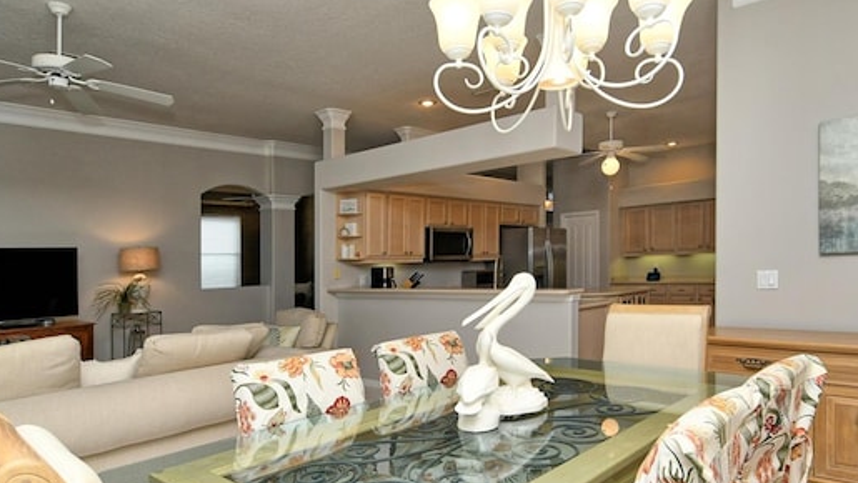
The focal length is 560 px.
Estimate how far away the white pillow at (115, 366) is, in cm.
265.6
